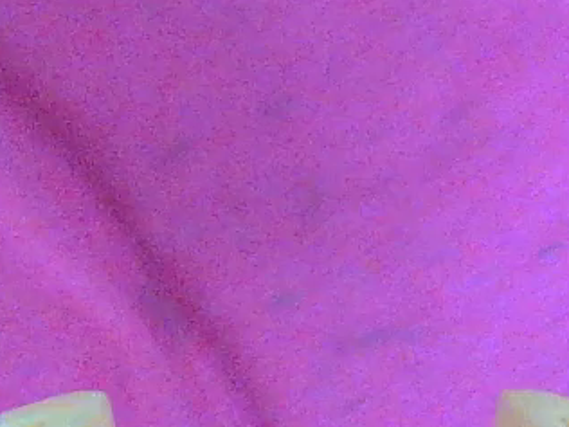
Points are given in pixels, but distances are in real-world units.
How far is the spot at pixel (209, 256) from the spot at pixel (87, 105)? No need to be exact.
4 cm
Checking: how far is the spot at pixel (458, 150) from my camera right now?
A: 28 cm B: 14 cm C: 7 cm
B
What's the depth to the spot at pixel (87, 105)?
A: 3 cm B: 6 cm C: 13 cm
C
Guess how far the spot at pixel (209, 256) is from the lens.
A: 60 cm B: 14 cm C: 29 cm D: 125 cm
B
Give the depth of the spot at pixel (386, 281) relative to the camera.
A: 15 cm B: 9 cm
A
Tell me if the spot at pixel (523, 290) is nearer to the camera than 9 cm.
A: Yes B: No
B
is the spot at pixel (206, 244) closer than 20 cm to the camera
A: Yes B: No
A
